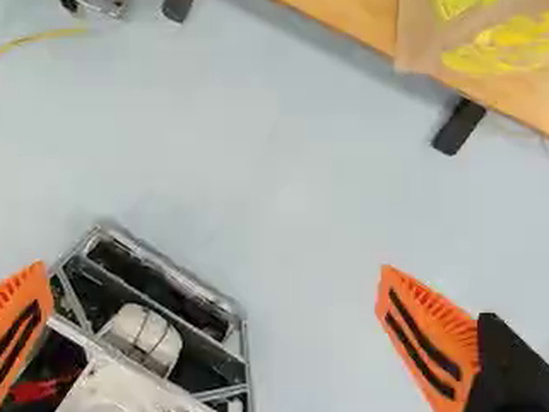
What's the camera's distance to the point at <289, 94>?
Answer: 119.8 centimeters.
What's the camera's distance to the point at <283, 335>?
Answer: 138.6 centimeters.
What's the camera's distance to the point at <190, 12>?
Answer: 110.6 centimeters.
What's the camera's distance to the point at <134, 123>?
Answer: 116.2 centimeters.
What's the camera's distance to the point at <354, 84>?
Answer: 121.5 centimeters.
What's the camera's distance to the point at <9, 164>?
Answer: 114.5 centimeters.
